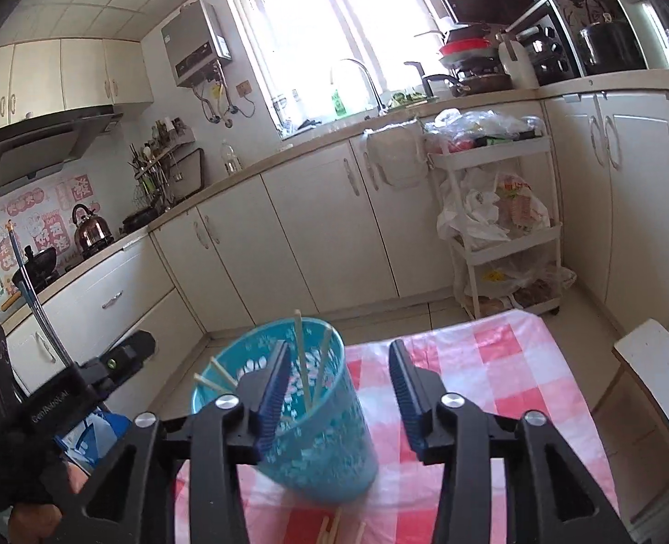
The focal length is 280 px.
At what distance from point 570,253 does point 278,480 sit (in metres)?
1.160

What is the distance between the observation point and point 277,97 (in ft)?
4.688

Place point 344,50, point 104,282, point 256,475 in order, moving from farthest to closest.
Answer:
point 344,50 → point 104,282 → point 256,475

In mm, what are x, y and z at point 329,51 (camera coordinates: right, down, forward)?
(-34, -1278, 1268)

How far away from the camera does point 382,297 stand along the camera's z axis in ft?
3.915

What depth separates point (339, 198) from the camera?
40.54 inches

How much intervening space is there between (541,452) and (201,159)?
1.919m

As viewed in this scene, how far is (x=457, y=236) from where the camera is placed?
32.97 inches

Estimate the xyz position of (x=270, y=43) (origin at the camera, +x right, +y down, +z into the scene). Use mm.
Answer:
(-406, -1415, 1294)

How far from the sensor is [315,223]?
109.3 cm

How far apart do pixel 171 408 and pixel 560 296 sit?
1.708 m

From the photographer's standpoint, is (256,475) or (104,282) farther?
(104,282)

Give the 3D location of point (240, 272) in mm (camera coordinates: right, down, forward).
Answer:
(-440, 0, 1274)

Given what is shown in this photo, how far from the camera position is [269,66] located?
136.0 centimetres

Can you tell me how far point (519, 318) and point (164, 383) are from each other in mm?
1463

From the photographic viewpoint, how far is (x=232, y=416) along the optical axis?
0.240 feet

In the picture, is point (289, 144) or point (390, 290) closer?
point (390, 290)

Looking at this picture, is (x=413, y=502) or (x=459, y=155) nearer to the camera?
(x=413, y=502)

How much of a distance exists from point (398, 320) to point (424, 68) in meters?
1.327

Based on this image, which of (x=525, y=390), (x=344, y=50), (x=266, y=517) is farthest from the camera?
(x=344, y=50)

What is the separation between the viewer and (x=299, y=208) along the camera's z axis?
42.46 inches

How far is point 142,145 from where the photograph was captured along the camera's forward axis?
1.550 meters

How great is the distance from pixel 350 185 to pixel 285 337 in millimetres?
836
